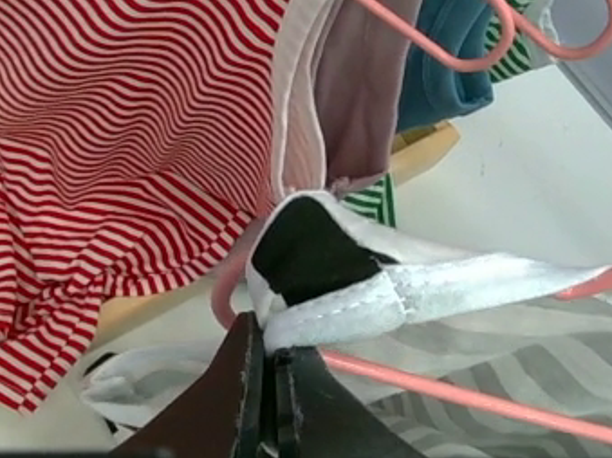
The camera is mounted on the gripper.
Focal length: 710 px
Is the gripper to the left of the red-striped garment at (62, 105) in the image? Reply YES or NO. NO
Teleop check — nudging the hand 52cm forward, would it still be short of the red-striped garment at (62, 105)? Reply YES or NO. NO
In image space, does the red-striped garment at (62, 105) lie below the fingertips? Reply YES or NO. NO
